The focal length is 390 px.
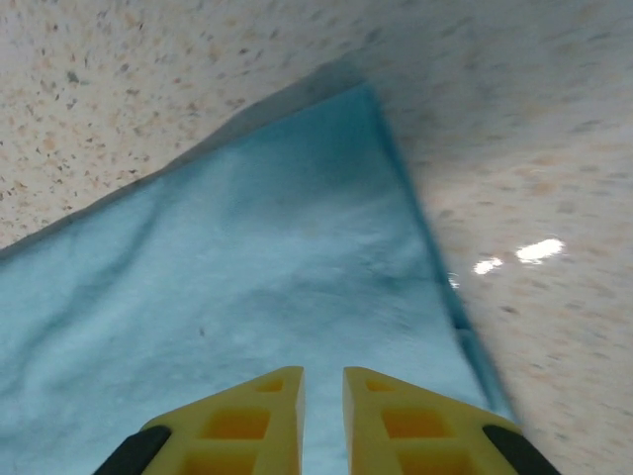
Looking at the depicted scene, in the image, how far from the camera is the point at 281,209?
0.443 feet

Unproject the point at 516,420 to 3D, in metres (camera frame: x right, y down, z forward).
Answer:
(0.081, 0.073, 0.157)

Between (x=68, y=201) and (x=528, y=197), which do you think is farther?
(x=68, y=201)

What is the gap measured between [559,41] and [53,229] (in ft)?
0.605

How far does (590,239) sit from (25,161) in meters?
0.200

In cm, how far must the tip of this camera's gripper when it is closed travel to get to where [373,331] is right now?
6.0

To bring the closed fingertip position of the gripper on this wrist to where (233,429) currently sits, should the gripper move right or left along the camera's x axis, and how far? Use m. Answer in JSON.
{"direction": "left", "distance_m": 0.017}

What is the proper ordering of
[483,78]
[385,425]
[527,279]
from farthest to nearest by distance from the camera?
1. [527,279]
2. [483,78]
3. [385,425]

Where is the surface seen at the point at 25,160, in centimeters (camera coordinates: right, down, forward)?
(-10.9, -3.0, 14.2)

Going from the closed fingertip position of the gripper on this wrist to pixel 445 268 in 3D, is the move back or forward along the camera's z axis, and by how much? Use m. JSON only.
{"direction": "forward", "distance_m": 0.042}

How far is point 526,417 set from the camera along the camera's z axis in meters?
0.155

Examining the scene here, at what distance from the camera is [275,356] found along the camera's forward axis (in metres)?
0.162

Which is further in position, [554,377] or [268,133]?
[554,377]

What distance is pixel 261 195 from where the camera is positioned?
0.134 m

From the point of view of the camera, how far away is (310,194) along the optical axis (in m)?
0.131

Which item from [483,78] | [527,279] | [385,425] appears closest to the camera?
[385,425]

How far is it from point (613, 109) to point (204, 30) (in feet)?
0.396

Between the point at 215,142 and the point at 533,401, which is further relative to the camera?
the point at 533,401

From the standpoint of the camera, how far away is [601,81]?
106mm

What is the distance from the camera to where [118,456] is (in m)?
0.056

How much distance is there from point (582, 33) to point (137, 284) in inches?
6.72

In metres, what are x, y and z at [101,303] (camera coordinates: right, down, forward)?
(-0.093, 0.026, 0.165)

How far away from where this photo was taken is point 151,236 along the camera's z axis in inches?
5.80

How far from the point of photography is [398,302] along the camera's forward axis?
0.468 feet

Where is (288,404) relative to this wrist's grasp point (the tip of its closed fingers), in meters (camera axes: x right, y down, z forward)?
(-0.007, -0.005, -0.022)

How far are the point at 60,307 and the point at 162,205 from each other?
0.248ft
